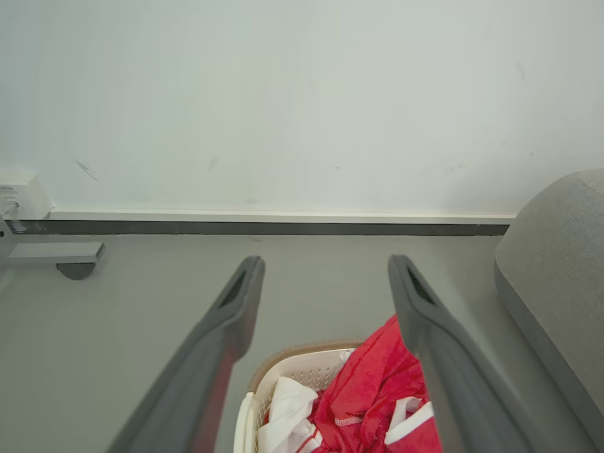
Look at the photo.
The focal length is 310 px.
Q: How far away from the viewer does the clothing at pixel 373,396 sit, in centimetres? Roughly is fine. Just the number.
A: 36
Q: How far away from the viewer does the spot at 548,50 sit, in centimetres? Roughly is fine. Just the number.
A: 58
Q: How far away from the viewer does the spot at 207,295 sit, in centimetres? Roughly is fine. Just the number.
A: 65
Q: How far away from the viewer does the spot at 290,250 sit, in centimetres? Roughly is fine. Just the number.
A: 77
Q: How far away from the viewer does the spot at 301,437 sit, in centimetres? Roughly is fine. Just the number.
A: 34
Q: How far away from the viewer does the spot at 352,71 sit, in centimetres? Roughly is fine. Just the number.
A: 59
